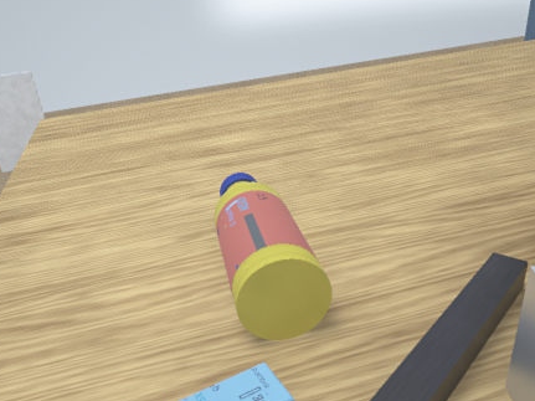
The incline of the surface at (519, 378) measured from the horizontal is 90°.
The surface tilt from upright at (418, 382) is 90°.
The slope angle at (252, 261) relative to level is 32°.
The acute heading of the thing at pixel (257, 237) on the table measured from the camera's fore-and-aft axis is 10°.
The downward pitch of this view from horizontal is 25°.
